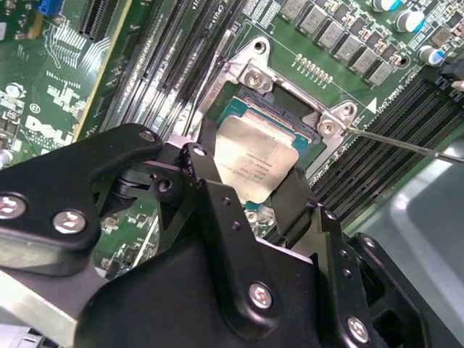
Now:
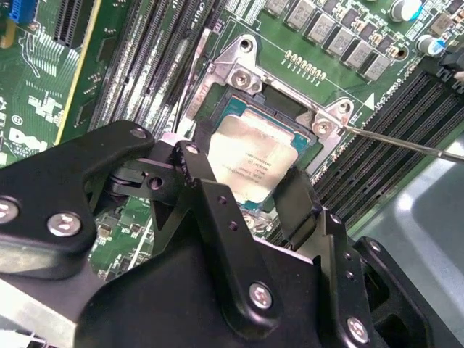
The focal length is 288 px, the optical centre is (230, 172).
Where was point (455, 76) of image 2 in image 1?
[452, 85]
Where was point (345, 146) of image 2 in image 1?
[347, 147]
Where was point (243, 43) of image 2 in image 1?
[257, 45]
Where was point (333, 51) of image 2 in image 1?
[340, 57]
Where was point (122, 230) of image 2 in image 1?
[129, 219]
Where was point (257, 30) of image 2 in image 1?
[270, 33]
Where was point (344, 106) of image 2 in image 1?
[347, 109]
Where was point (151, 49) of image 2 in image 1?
[170, 46]
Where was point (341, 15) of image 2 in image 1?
[349, 23]
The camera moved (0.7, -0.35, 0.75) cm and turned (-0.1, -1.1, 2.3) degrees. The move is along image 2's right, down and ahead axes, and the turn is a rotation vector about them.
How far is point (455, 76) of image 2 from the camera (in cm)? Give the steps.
Same point in image 1: (452, 85)
Lens distortion: small
Corrected for the turn = (452, 85) rotated by (0.1, 1.1, -2.3) degrees = (457, 74)
Parallax in x = 457 - 455 = 2 px, too small to triangulate
Depth ≈ 12.3 cm
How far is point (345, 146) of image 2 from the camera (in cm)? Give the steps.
Same point in image 1: (347, 147)
Lens distortion: small
Corrected for the turn = (347, 147) rotated by (0.1, 1.1, -2.3) degrees = (352, 141)
Parallax in x = 352 - 345 = 7 px, too small to triangulate
Depth ≈ 15.4 cm
